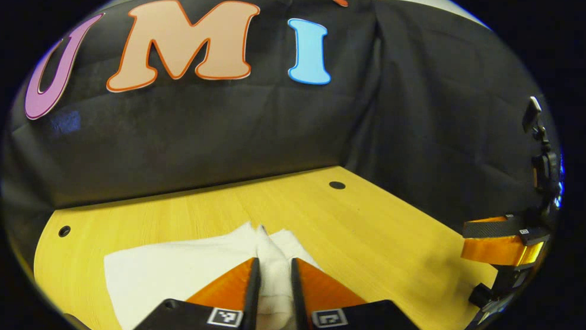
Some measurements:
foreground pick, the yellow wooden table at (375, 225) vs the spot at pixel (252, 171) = The yellow wooden table at (375, 225).
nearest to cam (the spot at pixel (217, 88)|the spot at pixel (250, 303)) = The spot at pixel (250, 303).
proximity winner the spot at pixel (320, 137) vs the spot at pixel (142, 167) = The spot at pixel (142, 167).
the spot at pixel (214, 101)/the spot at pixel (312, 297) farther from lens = The spot at pixel (214, 101).
